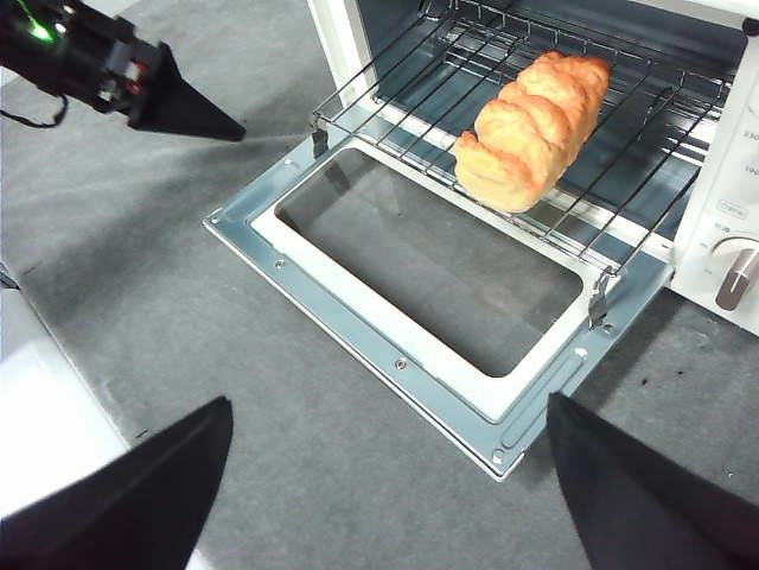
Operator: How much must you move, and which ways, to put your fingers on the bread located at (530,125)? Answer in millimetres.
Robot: 82 right, 45 up and 220 forward
